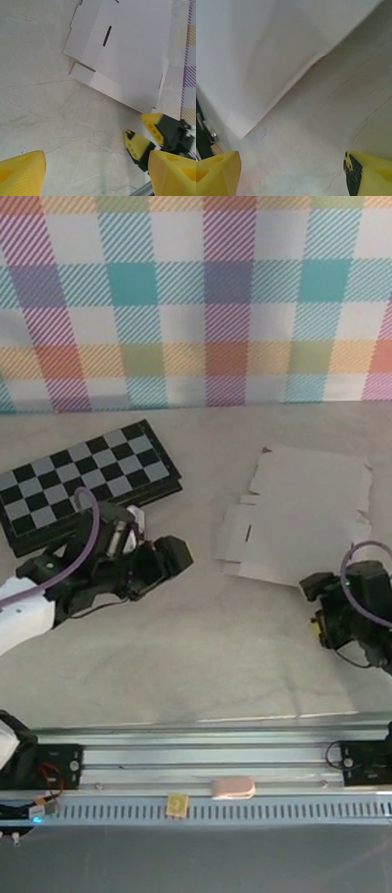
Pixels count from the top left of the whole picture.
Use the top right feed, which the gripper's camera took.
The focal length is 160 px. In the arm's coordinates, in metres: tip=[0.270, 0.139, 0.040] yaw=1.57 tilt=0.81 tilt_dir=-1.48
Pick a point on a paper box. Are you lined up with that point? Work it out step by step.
Paper box: at (242, 53)
Where the gripper would land, going straight down: (323, 133)
Offset right in the picture ≈ -0.090 m
Offset up in the picture ≈ 0.041 m
Picture right, in the arm's axes = (cos(yaw), sin(yaw)) = (cos(1.57), sin(1.57)) = (0.001, 1.000)
Picture up, in the arm's axes = (-sin(yaw), cos(yaw)) = (-1.000, 0.001)
Move = offset right × picture right + offset up × picture up = -0.090 × (0.001, 1.000) + 0.041 × (-1.000, 0.001) = (-0.041, -0.090) m
Target = tip + move = (0.270, 0.139) + (-0.041, -0.090) = (0.229, 0.049) m
Distance to move = √((-0.041)² + (-0.090)²) = 0.099 m
Lined up (within 0.02 m)? 0.099 ≥ 0.02, so no
